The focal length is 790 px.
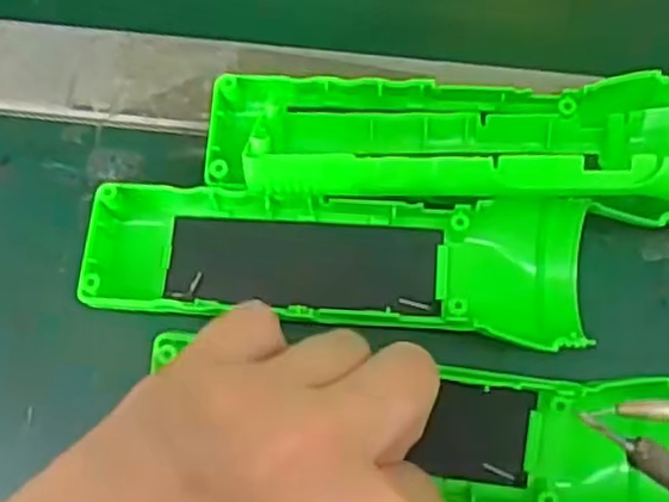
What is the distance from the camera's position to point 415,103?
0.920 feet

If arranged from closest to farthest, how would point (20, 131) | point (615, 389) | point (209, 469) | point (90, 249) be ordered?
point (209, 469), point (615, 389), point (90, 249), point (20, 131)

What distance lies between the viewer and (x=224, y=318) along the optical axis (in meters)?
0.211

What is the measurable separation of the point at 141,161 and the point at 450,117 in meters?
0.113

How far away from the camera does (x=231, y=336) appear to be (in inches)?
8.15

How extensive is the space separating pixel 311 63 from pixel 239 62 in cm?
2.8

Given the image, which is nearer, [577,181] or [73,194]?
[577,181]

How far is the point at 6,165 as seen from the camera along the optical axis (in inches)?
11.26

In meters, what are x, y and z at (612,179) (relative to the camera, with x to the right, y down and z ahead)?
(0.083, -0.021, 0.237)

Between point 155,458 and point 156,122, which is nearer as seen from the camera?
point 155,458

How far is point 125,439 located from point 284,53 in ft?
0.582

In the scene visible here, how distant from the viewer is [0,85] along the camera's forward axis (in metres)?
0.297

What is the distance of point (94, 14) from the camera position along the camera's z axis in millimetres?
604

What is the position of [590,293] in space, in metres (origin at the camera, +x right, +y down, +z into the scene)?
(0.087, 0.015, 0.270)

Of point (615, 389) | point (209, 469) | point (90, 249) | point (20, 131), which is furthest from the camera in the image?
point (20, 131)

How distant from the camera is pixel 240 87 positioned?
0.901 feet

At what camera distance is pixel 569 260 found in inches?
10.53

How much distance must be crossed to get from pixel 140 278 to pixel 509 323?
123 millimetres

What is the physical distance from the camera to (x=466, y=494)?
0.239 meters

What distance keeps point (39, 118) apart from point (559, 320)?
0.200m

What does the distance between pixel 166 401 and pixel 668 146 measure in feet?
0.647

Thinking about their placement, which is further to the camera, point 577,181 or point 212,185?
point 212,185

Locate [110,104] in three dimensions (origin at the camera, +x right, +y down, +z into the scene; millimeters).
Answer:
(-84, -55, 293)
